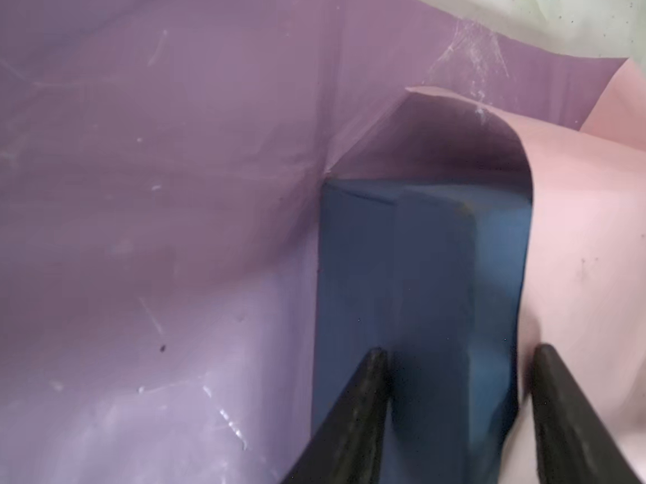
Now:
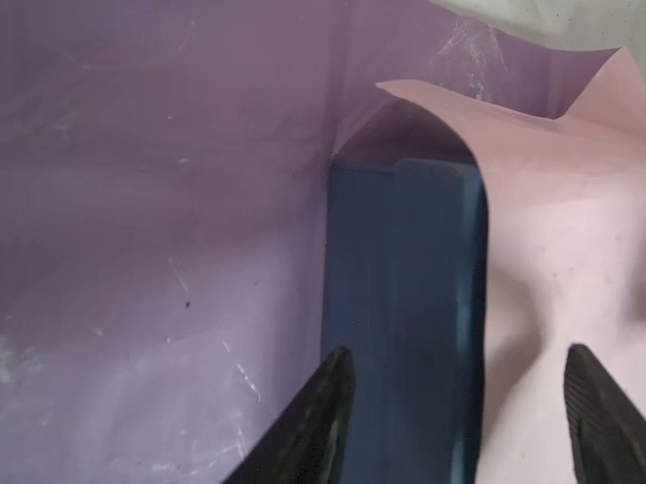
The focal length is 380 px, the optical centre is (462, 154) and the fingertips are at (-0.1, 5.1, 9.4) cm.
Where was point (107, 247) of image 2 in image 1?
[66, 290]
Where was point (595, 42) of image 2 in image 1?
[598, 46]
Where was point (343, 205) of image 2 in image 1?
[336, 231]
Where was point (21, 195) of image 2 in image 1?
out of view
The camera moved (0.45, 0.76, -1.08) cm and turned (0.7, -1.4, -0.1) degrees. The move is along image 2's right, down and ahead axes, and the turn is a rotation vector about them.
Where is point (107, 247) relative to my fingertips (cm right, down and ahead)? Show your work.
In image 1: (66, 290)
Lens distortion: small
With the camera's turn undone = (66, 290) rotated by (-0.7, 1.4, 0.1) degrees = (83, 291)
Parallax in y = 291 − 247 = 44 px
Pixels from centre = 291 − 154 = 137 px
Depth = (focal length × move down − pixels from centre × move ahead) ÷ parallax = (380 × 0.76 − 137 × (-1.08)) ÷ 44 = (288.8 − (-147.96)) ÷ 44 = 436.76 ÷ 44 = 9.9 cm
Right of the camera = (x − centre x) × depth ÷ focal length = (107 − 462) × 9.9 ÷ 380 = -9.2 cm
Down from the camera = (y − centre y) × depth ÷ focal length = (247 − 154) × 9.9 ÷ 380 = 2.4 cm
From the fingertips = (right, down, depth) − fingertips = (-9.2, 2.4, 9.9) − (-0.1, 5.1, 9.4) = (-9.1, -2.7, 0.5) cm
Between the fingers? no
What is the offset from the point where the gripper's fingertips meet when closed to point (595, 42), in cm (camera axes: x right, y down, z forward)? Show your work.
In image 1: (598, 46)
Lens distortion: small
With the camera's turn undone = (598, 46) rotated by (-0.7, 1.4, 0.1) degrees = (608, 50)
Parallax in x = 608 − 595 = 13 px
Pixels from centre = 608 − 462 = 146 px
Depth = (focal length × move right − pixels from centre × move ahead) ÷ parallax = (380 × 0.45 − 146 × (-1.08)) ÷ 13 = (171 − (-157.68)) ÷ 13 = 328.68 ÷ 13 = 25.3 cm
Right of the camera ≈ 8.9 cm
Down from the camera ≈ -7.0 cm
From the fingertips = (right, down, depth) − fingertips = (8.9, -7.0, 25.3) − (-0.1, 5.1, 9.4) = (9.0, -12.1, 15.9) cm
Between the fingers? no
